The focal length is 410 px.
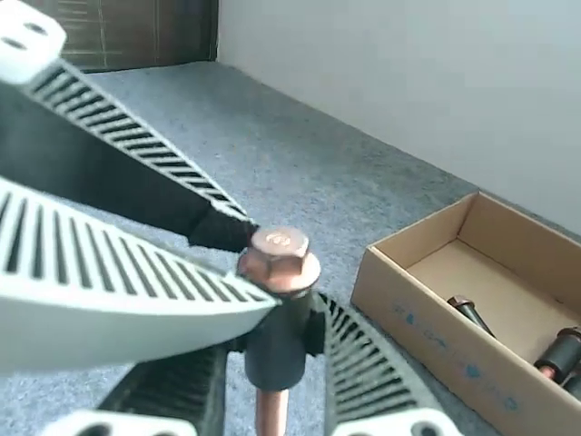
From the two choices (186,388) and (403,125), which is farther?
(403,125)

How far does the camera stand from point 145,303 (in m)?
0.070

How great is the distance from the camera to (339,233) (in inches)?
14.09

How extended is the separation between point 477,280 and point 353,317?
26.0 centimetres

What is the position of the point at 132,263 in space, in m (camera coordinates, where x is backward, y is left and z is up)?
(-0.075, 0.031, -0.008)

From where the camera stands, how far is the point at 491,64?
0.425 metres

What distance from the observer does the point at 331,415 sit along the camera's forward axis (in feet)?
0.253

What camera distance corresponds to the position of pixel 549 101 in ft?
1.312

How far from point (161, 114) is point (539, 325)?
17.86 inches

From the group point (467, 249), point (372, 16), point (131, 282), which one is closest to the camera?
point (131, 282)

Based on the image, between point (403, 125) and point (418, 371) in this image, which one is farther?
point (403, 125)

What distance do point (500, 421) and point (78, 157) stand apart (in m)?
0.238

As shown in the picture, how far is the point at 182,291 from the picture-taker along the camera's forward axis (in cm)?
7.9

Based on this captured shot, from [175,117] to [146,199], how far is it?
43.8cm

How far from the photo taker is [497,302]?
0.312 m

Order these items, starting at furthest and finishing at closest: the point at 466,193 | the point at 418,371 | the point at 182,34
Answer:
the point at 182,34, the point at 466,193, the point at 418,371

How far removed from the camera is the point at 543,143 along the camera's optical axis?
415mm

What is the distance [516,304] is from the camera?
312 millimetres

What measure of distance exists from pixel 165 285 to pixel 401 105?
483 mm

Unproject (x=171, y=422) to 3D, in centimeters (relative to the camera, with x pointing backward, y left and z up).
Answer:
(-6.9, 2.2, -3.5)

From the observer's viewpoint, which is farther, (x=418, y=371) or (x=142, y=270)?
(x=418, y=371)

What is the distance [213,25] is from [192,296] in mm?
719

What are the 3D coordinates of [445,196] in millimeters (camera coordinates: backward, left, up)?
(-442, -156, 23)
